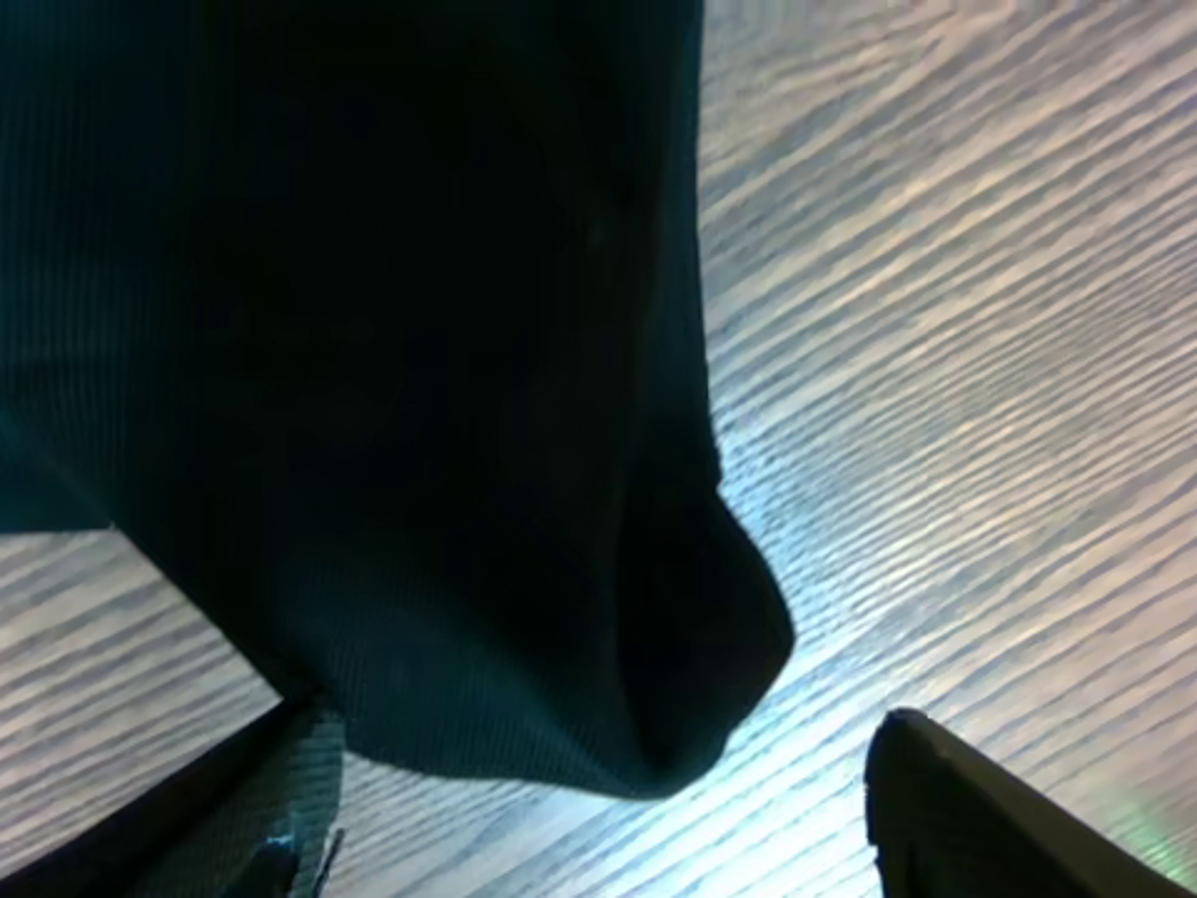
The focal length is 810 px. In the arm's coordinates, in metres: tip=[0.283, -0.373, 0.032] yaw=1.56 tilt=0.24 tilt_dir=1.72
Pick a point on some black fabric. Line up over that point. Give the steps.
Black fabric: at (255, 308)
Going straight down, the gripper lands at: (601, 727)
Gap right in the image ≈ -0.035 m
Gap up in the image ≈ 0.049 m
Image right, in the arm's axes = (cos(yaw), sin(yaw)) = (cos(1.56), sin(1.56)) = (0.011, 1.000)
Image up, in the arm's axes = (-sin(yaw), cos(yaw)) = (-1.000, 0.011)
Move = gap right × image right + gap up × image up = -0.035 × (0.011, 1.000) + 0.049 × (-1.000, 0.011) = (-0.049, -0.034) m
Goal = tip + move = (0.283, -0.373) + (-0.049, -0.034) = (0.234, -0.407) m
Length of the move = √((-0.049)² + (-0.034)²) = 0.060 m
Already lined up (within 0.02 m)? 0.060 ≥ 0.02, so no
